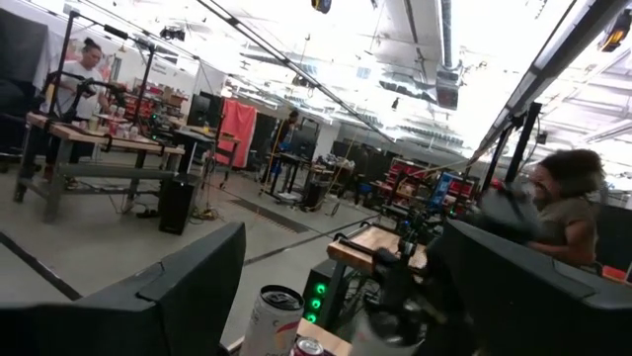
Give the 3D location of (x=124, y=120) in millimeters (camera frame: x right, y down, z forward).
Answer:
(-2047, -640, 3366)

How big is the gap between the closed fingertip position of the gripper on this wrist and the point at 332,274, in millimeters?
2145

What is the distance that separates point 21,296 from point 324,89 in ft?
15.33

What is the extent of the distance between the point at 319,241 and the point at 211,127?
222.7 centimetres

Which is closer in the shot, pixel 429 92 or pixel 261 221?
pixel 261 221

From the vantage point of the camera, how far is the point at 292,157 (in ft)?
18.85

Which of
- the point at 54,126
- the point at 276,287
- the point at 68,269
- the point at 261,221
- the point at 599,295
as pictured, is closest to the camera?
the point at 599,295

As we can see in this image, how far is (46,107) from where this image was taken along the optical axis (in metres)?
3.09

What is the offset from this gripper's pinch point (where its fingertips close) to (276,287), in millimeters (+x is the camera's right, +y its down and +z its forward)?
(-62, 113, 286)

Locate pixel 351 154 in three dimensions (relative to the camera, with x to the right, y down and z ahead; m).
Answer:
(0.600, -0.468, 5.827)

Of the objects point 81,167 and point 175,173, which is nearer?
point 81,167

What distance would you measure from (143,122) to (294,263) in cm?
242.1

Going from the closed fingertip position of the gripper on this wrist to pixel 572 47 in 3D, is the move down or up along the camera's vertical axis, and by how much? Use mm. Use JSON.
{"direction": "up", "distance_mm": 812}

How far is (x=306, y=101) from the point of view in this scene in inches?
224.69

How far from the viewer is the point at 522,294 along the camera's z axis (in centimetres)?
7.1

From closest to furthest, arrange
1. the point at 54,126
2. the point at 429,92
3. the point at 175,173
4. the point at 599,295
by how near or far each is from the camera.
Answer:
the point at 599,295
the point at 54,126
the point at 175,173
the point at 429,92

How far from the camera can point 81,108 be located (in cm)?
313.4

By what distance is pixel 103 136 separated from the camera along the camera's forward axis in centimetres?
294.7

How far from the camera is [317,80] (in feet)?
18.24

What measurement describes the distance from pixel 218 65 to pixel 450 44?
3.74 metres

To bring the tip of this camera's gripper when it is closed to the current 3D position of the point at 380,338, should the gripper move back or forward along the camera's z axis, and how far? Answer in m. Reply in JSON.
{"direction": "forward", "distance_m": 0.211}

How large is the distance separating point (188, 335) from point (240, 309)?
2641mm

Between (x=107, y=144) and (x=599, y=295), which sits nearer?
(x=599, y=295)

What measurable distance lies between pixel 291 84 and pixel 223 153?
1699mm

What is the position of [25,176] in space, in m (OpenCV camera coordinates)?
(-2.779, -0.038, 3.003)

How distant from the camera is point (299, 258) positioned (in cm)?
373.5

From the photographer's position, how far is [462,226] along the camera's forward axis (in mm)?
97
